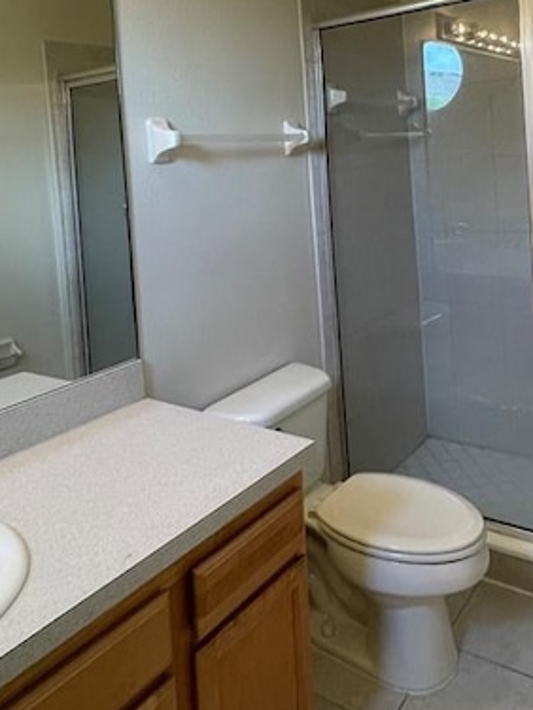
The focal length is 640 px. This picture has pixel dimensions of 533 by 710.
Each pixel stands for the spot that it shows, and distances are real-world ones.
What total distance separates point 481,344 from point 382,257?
541 mm

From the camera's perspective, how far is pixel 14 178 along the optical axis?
1.40 metres

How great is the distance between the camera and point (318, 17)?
2021mm

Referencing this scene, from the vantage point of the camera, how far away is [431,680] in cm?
192

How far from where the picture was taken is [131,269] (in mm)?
1636

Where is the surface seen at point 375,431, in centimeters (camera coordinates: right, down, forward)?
(44, 26, 266)

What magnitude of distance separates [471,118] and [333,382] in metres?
1.12

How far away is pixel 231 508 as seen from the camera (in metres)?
1.24

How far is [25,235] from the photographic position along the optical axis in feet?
4.76

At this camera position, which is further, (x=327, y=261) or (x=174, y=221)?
(x=327, y=261)

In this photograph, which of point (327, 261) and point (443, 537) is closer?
point (443, 537)

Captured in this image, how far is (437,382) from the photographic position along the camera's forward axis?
2.83 metres

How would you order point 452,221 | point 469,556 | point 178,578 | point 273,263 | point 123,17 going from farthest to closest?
point 452,221 > point 273,263 > point 469,556 > point 123,17 > point 178,578

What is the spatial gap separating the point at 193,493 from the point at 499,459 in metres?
1.78

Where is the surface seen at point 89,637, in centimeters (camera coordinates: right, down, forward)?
(-24, 37, 107)

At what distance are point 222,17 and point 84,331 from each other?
96 centimetres

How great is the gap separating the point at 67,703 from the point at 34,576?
0.16 meters

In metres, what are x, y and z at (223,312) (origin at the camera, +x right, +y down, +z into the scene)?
(-0.12, -0.15, 1.91)

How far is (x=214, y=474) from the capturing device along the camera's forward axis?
132 cm

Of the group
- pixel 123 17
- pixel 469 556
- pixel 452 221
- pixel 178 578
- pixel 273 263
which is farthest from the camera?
pixel 452 221

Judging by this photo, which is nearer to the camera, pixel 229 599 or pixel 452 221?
pixel 229 599

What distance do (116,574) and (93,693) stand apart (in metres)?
0.17

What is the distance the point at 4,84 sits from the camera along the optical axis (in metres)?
1.33
